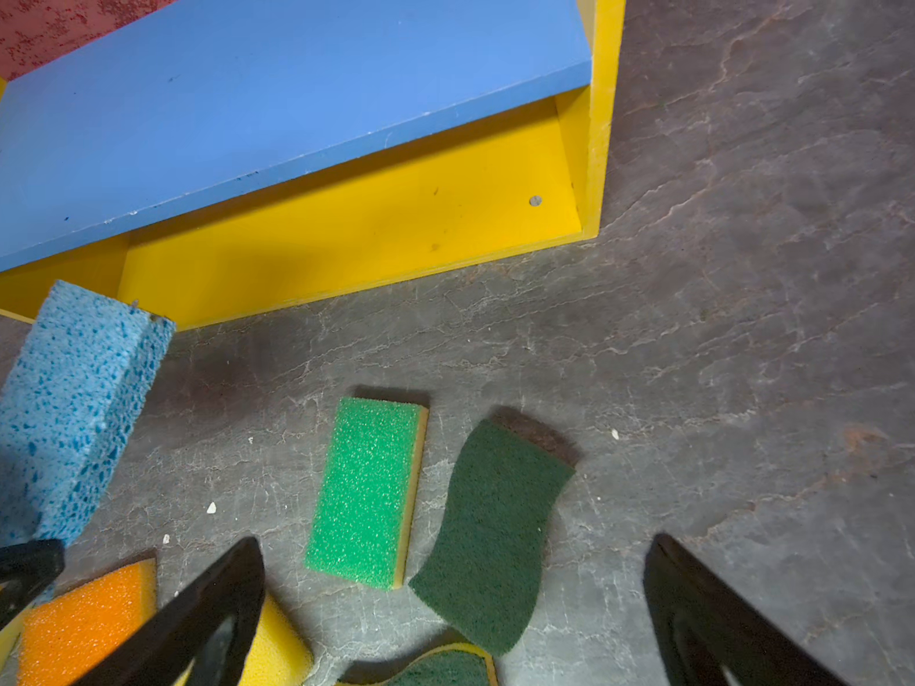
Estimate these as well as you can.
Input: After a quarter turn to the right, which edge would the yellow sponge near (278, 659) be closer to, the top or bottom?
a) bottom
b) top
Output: b
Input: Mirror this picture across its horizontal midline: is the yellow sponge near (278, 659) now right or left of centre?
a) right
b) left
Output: b
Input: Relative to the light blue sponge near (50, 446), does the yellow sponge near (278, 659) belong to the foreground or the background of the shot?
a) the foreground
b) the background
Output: b
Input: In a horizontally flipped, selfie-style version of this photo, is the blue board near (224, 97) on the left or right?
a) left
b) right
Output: b
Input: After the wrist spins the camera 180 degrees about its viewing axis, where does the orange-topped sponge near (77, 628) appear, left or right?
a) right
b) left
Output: a
